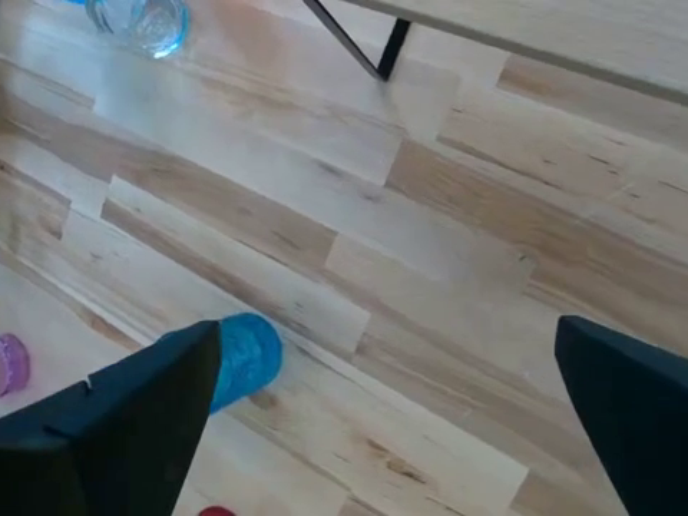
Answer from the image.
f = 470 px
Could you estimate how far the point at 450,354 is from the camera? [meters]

Around 0.327m.

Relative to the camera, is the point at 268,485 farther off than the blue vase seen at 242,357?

Yep.

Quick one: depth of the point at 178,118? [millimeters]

Around 403mm.

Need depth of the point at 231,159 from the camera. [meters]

Around 0.386m.

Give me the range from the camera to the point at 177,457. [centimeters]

Around 8.5cm.

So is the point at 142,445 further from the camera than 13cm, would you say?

Nope.

